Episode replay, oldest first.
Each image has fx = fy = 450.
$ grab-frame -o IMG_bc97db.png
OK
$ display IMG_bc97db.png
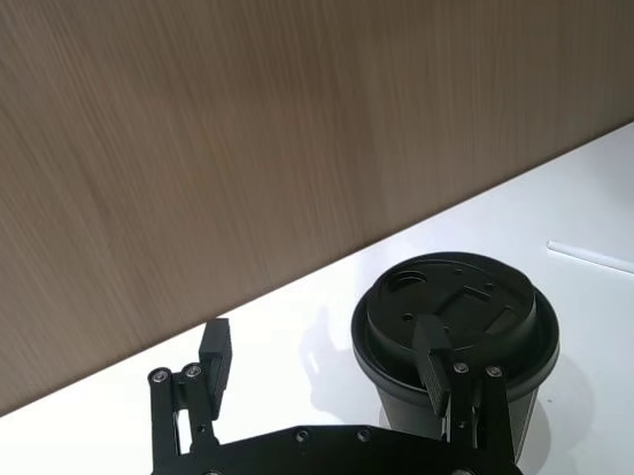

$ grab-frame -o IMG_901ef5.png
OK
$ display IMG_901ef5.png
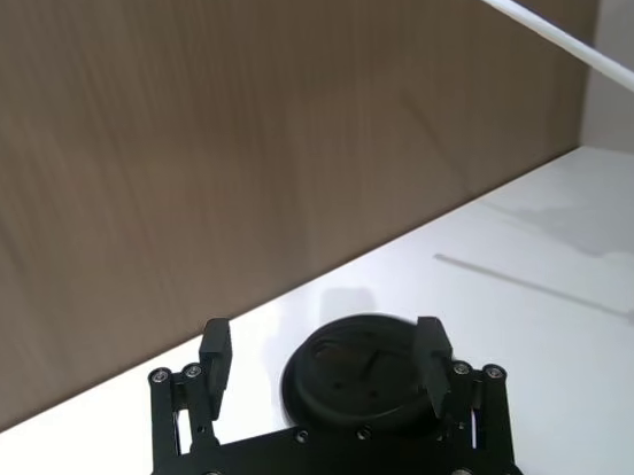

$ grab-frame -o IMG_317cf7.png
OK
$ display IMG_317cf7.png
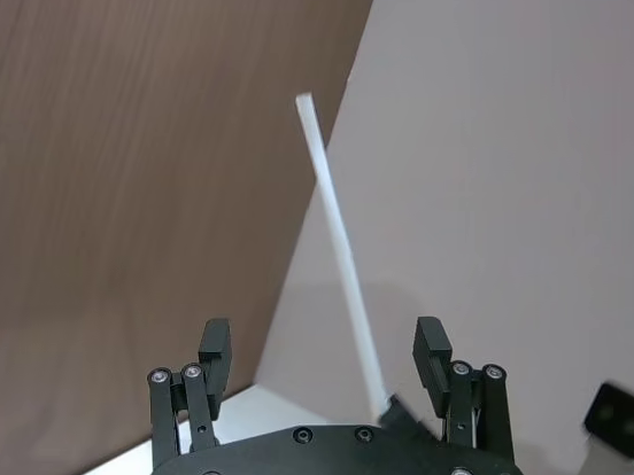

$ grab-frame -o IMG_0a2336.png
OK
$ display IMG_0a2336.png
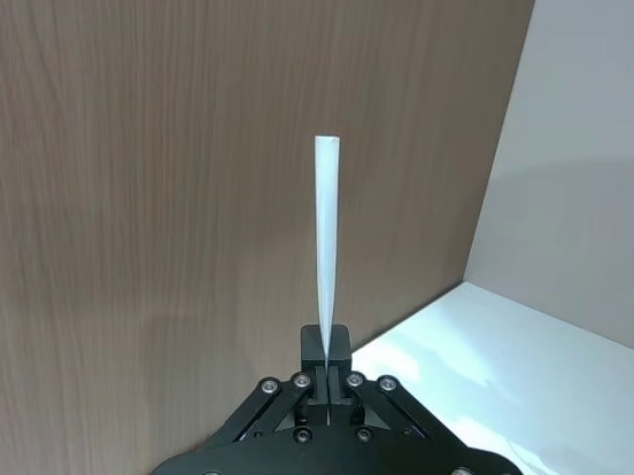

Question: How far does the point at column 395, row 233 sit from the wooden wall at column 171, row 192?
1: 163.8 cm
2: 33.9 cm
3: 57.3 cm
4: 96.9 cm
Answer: 2

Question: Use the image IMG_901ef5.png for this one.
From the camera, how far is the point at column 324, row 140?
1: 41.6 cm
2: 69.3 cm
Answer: 1

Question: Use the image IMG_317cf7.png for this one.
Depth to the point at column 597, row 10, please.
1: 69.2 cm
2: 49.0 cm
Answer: 2

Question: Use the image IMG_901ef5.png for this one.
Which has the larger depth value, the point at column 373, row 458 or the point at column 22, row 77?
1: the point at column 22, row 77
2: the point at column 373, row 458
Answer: 1

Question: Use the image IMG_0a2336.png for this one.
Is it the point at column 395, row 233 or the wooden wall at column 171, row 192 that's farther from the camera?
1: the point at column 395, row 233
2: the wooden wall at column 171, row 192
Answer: 1

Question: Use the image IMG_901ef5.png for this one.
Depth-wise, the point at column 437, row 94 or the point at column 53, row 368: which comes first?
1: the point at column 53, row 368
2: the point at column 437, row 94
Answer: 1

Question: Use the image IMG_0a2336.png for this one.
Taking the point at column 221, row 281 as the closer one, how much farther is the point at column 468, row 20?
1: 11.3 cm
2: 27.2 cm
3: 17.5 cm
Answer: 3

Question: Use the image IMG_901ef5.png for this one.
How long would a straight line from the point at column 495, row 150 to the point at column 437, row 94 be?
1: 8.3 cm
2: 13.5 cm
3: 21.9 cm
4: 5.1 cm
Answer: 2

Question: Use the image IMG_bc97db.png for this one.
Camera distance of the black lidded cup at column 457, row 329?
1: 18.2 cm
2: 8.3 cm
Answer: 1

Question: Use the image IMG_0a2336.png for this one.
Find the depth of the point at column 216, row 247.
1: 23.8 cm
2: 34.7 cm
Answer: 2

